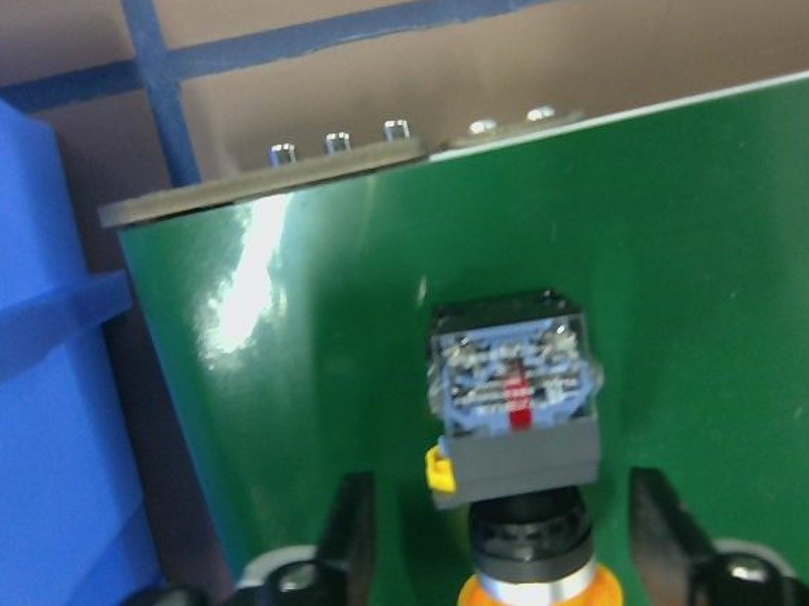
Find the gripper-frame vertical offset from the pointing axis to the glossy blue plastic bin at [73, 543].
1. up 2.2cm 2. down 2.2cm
2
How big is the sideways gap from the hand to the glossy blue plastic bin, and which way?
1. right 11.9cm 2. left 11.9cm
2
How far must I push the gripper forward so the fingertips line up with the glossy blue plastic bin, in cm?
2.0cm
